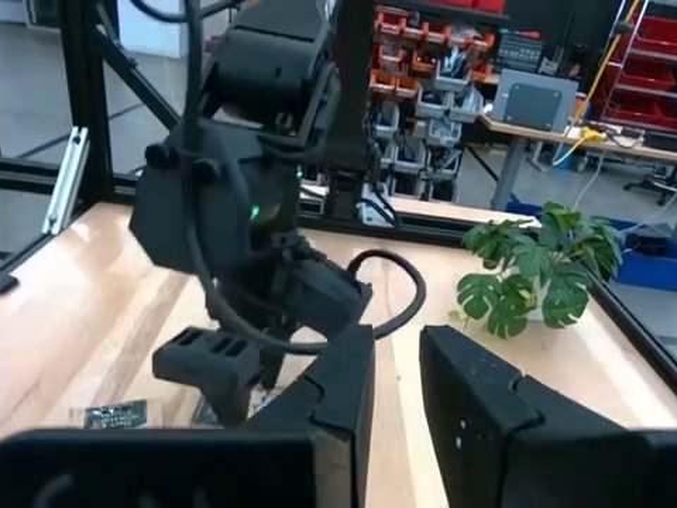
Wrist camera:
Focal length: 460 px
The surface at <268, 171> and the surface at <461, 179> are 11 feet apart.
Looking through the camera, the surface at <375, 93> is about 7 feet away.
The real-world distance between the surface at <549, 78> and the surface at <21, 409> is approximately 7 feet.
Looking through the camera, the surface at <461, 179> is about 11 feet away.
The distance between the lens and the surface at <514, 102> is 7 feet.
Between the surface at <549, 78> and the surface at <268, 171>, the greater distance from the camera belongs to the surface at <549, 78>.
